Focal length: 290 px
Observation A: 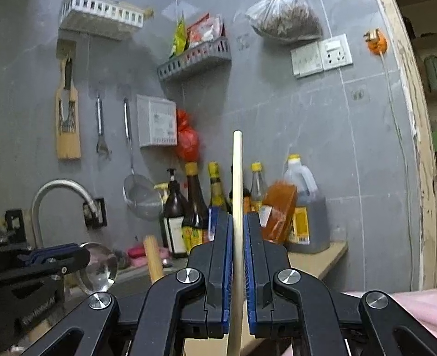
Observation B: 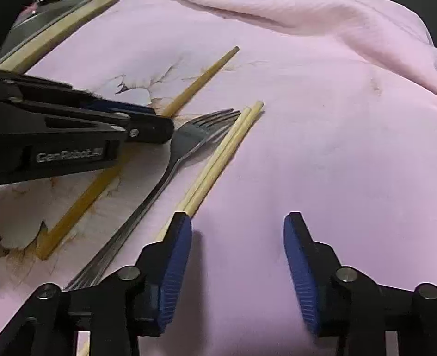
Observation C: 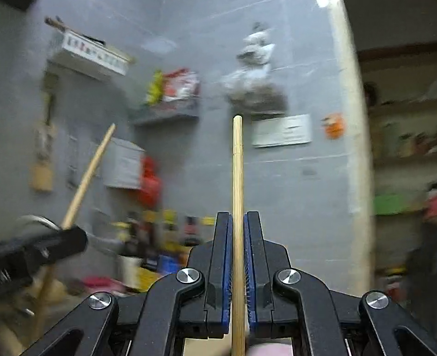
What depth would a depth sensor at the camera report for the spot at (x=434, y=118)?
1.607 metres
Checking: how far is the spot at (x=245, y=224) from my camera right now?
0.120 metres
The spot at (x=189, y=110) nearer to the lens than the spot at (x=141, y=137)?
yes
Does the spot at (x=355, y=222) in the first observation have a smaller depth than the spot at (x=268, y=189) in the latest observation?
yes
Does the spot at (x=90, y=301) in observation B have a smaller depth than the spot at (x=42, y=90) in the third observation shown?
yes
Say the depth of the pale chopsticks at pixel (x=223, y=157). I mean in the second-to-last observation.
0.165 metres
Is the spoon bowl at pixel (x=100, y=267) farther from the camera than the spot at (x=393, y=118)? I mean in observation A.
no
